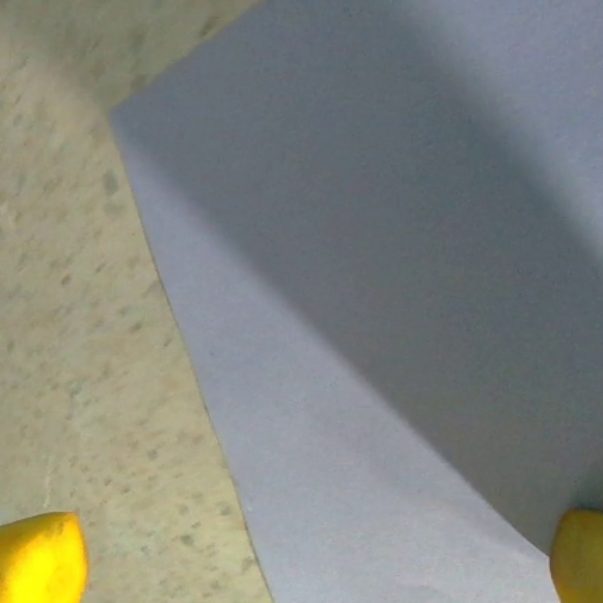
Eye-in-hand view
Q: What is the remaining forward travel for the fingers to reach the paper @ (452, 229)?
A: 1.8 cm.
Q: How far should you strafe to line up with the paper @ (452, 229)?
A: Right 2.1 cm.
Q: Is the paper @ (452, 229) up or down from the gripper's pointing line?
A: Up.
